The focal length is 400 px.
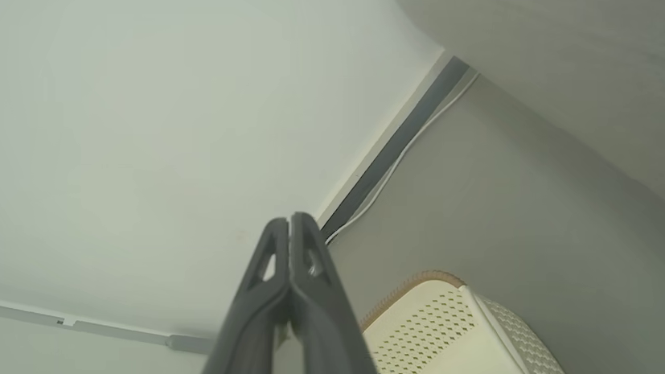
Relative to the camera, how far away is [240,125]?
29.79 inches

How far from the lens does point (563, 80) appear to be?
0.823ft

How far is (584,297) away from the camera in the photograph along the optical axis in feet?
1.64

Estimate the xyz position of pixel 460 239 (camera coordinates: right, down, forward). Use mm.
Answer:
(207, 86, 679)

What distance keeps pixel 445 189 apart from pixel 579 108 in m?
0.50

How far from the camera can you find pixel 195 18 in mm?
623

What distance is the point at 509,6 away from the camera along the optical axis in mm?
270

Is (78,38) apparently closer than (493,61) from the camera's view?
No

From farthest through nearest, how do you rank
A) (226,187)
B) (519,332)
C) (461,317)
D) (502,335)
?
1. (226,187)
2. (461,317)
3. (519,332)
4. (502,335)

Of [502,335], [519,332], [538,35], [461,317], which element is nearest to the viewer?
[538,35]

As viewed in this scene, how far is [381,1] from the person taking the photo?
2.283 ft

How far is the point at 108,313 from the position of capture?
948 mm

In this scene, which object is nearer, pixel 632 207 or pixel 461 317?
pixel 632 207

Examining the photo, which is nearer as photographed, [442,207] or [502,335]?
[502,335]

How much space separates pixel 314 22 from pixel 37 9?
1.432ft

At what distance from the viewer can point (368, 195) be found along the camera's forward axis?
3.052 feet

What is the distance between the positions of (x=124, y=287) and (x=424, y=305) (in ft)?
2.42

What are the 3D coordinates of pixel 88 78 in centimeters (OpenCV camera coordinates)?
(-41.4, -18.5, 62.6)

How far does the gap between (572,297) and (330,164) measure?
50.3cm

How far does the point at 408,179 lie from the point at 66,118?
663mm

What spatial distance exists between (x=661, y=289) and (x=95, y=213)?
2.977 feet

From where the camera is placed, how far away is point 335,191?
91.9 cm

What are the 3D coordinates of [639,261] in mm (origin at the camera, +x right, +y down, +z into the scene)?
(338, 83, 468)
